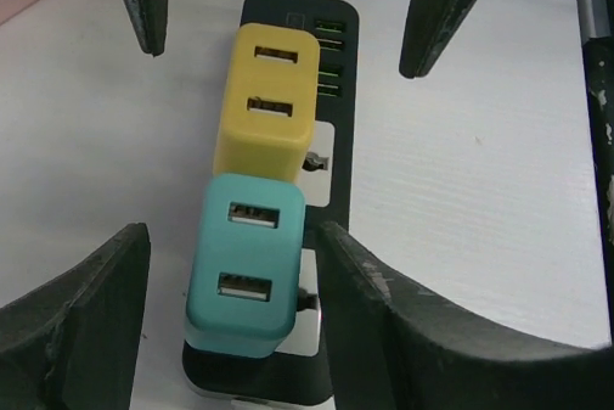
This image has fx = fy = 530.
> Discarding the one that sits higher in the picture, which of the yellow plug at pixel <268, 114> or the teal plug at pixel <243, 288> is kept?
the teal plug
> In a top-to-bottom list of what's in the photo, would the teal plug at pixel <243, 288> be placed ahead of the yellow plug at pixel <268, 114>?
no
